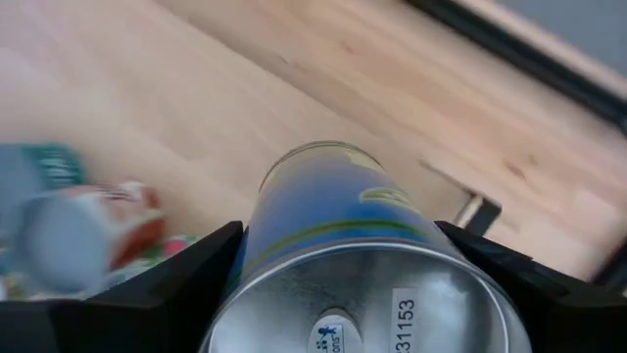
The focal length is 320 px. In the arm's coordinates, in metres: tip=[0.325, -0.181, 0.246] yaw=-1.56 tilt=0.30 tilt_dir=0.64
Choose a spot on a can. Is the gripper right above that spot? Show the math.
Can: at (343, 244)
Where the gripper would land: (342, 233)
Offset right in the image ≈ 0.004 m
Offset up in the image ≈ 0.013 m (measured parallel to the ground, though from here the point appears below the landing spot)
Image right, in the arm's axes = (cos(yaw), sin(yaw)) = (cos(-1.56), sin(-1.56)) = (0.011, -1.000)
Image up, in the arm's axes = (-sin(yaw), cos(yaw)) = (1.000, 0.011)
Move = offset right · image right + offset up · image up = 0.004 · (0.011, -1.000) + 0.013 · (1.000, 0.011) = (0.013, -0.004) m
New position = tip + move = (0.325, -0.181) + (0.013, -0.004) = (0.338, -0.185) m
Distance to move = √(0.013² + (-0.004)²) = 0.014 m
Lined up (within 0.02 m)? 0.014 < 0.02, so yes
